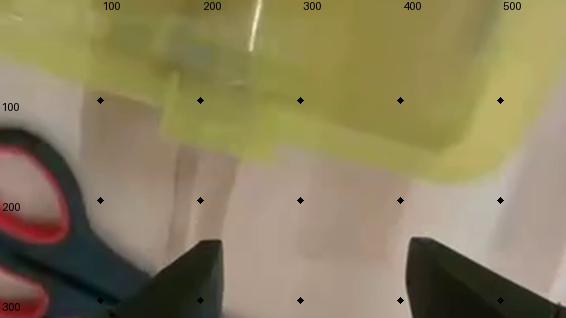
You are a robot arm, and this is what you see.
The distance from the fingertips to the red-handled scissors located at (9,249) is 0.155 meters.
